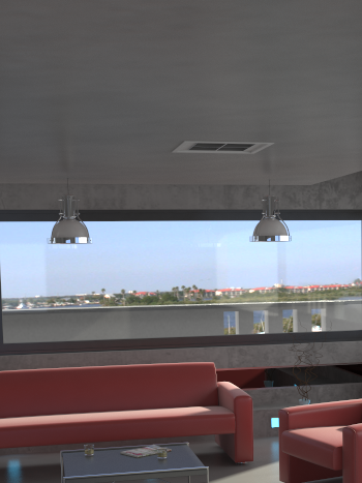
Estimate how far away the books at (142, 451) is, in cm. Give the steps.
Edges: (121, 451), (168, 451)
Actual size ≈ 37.3 cm
Size in pixels = 168 − 121 = 47 px
Focal length ≈ 920 px
Distance = focal length × actual size ÷ size in pixels = 920 × 37.3 ÷ 47 = 730.1 cm
